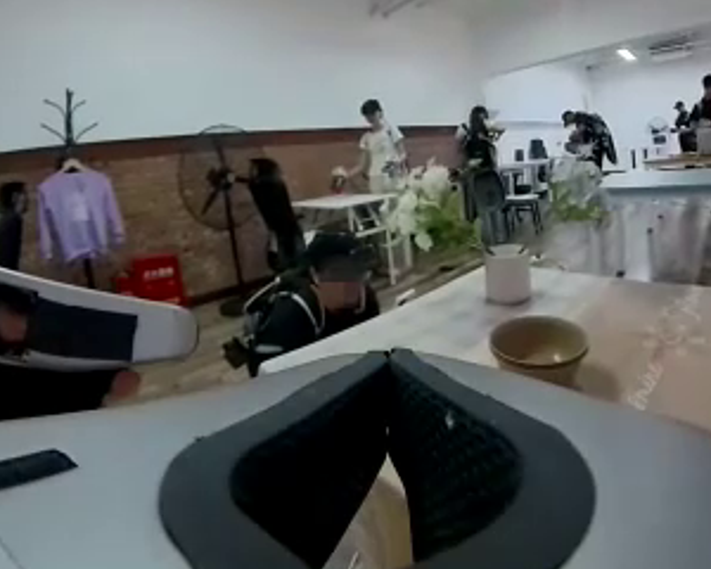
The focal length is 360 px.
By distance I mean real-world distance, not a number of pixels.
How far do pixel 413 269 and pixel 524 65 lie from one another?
309.8 centimetres

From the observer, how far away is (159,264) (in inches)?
104.66

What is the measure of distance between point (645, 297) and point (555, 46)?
4.356 m

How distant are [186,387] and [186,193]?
4.537 ft

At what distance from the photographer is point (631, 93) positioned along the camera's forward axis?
3447mm

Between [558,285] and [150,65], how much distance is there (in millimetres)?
3014

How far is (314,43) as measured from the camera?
2888mm

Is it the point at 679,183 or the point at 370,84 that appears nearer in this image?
the point at 679,183

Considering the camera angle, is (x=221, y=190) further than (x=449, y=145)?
No

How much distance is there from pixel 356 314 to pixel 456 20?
4597mm

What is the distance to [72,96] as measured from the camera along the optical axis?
5.972 ft

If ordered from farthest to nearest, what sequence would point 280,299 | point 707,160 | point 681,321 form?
1. point 707,160
2. point 280,299
3. point 681,321

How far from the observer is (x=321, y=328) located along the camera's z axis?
1.184m

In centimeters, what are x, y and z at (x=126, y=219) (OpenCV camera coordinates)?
(-176.6, -41.3, 252.3)

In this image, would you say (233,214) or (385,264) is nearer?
(233,214)

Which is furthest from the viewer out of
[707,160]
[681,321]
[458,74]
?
[458,74]

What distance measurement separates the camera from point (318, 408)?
8.4cm

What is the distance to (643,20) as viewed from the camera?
2340 millimetres

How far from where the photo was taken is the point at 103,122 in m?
2.167

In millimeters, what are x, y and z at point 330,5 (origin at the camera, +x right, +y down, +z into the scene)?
(-310, -2731, 2856)

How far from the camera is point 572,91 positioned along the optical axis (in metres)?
4.028

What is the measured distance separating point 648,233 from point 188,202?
13.811ft

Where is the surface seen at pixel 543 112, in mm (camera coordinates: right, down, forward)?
(2755, -2380, 4338)
